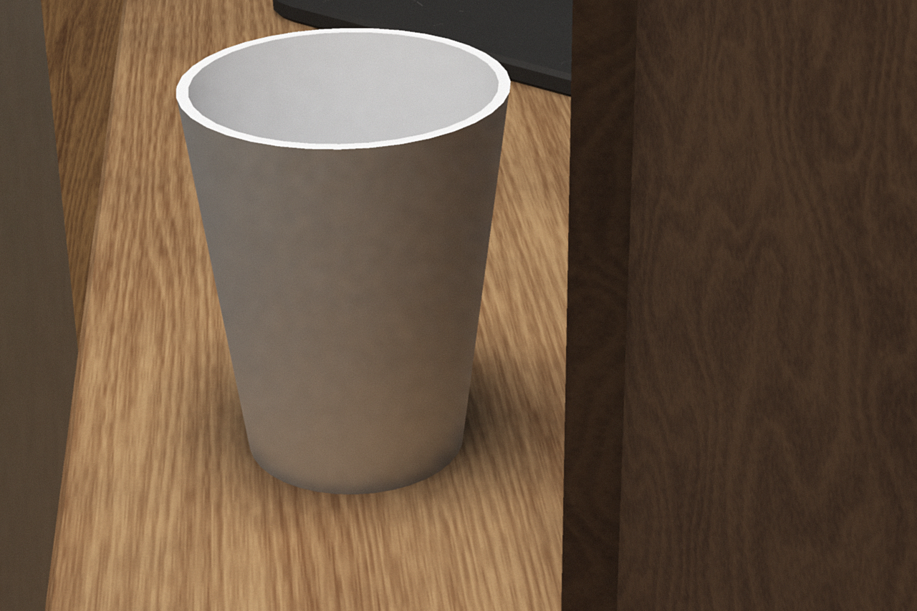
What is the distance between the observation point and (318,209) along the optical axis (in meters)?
0.509

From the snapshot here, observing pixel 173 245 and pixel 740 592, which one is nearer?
pixel 740 592

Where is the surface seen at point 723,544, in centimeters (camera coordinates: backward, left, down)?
(-31.6, -4.1, 3.7)

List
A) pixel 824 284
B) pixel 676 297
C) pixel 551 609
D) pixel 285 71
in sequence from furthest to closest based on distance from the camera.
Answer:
pixel 285 71
pixel 551 609
pixel 676 297
pixel 824 284

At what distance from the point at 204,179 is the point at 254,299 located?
0.112 feet

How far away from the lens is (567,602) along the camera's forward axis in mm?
391

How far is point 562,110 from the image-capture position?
81.2cm

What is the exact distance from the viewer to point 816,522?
0.275 metres

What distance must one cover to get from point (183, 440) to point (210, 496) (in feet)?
0.105

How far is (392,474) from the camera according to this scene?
559mm

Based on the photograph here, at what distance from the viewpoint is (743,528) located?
305mm

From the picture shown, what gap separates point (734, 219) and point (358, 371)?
0.253m

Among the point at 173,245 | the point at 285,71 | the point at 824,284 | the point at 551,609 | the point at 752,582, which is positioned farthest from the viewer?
the point at 173,245

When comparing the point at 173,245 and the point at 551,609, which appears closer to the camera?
the point at 551,609

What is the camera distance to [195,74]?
54.5 cm

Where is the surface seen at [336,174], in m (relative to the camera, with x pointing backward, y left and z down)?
(-0.502, 0.030, -0.033)

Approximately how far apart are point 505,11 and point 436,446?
367 mm

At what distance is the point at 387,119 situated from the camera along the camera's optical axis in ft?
1.907

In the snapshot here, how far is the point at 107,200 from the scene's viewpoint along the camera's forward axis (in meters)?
0.737

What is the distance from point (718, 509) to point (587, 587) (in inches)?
3.03

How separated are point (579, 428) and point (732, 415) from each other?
7.1 cm

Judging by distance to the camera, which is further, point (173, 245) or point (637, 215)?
point (173, 245)

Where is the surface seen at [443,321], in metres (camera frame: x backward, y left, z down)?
(-0.540, 0.004, 0.004)
